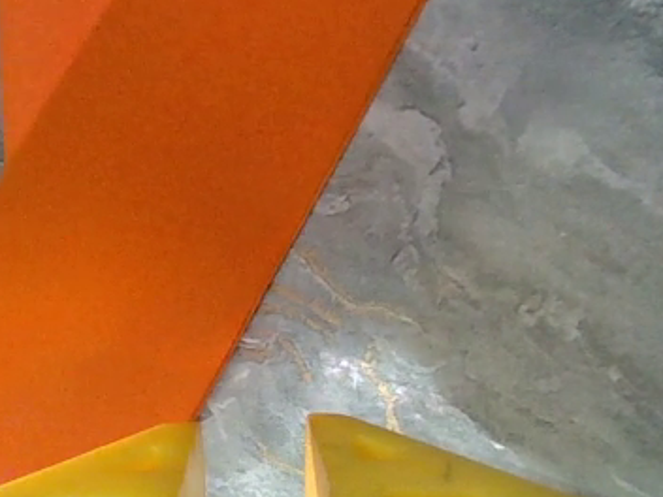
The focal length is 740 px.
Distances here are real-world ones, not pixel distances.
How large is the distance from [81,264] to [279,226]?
0.035m

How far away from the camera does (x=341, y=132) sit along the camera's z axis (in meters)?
0.106

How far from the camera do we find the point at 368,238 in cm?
10.8

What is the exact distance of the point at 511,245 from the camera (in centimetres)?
9.7

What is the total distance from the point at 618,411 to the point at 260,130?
0.060 meters

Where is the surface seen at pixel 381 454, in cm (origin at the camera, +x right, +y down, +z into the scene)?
(0.5, 2.2, 8.4)

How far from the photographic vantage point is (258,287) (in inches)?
4.81

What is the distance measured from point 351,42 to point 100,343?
0.222ft

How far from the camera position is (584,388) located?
3.78 inches

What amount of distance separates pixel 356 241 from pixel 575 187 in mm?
32

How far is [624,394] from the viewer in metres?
0.094

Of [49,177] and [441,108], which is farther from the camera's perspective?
[49,177]

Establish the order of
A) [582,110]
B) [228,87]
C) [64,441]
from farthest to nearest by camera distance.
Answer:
[64,441] → [228,87] → [582,110]

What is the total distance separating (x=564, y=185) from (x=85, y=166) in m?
0.075

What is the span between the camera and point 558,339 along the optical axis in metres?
0.096

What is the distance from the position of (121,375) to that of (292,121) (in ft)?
0.185

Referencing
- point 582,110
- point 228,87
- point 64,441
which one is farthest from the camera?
point 64,441

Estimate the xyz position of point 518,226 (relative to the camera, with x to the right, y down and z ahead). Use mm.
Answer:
(23, -3, 96)

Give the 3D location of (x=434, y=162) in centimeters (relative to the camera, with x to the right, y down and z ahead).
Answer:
(1.3, -1.2, 10.0)

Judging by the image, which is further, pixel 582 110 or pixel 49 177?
pixel 49 177

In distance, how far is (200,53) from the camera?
0.110 m

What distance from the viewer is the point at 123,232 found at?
0.396 feet

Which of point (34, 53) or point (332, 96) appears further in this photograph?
point (34, 53)
